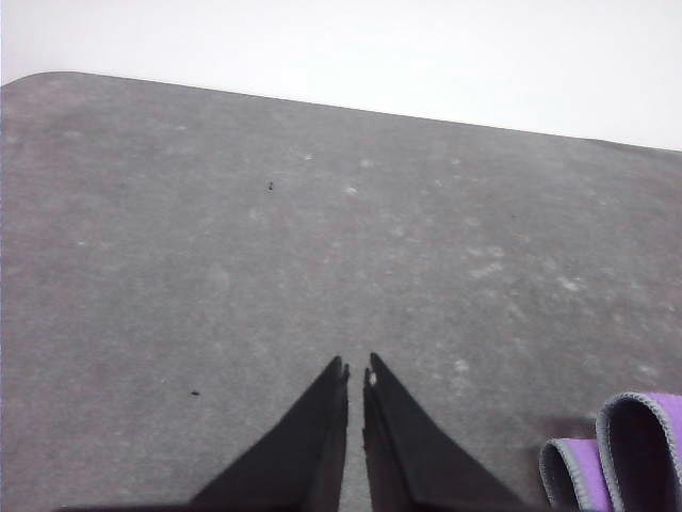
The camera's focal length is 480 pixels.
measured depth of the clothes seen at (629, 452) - 226 mm
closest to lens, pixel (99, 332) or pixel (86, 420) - pixel (86, 420)
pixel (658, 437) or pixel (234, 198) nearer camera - pixel (658, 437)
